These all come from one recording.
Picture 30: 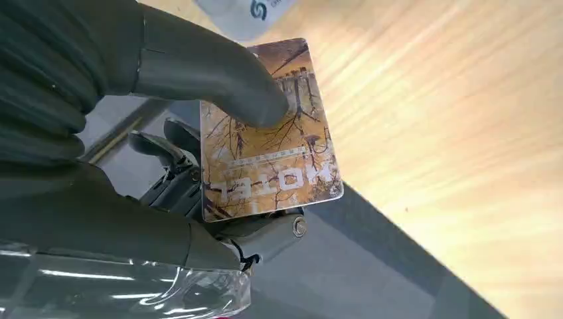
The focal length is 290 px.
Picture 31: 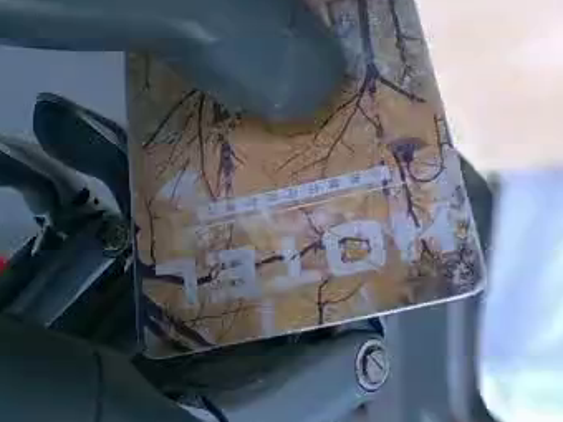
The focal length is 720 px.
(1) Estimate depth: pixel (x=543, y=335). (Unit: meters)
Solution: 0.609m
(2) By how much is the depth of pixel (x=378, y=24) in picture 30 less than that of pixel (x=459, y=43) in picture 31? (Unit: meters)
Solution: 0.275m
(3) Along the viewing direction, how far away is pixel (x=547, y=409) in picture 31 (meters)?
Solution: 0.618m
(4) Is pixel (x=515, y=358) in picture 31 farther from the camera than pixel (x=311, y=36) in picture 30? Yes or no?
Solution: Yes
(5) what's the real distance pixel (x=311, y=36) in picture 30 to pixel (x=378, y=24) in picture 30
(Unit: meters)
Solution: 0.041m
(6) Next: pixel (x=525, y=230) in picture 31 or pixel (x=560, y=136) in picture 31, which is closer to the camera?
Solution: Pixel (x=560, y=136) in picture 31
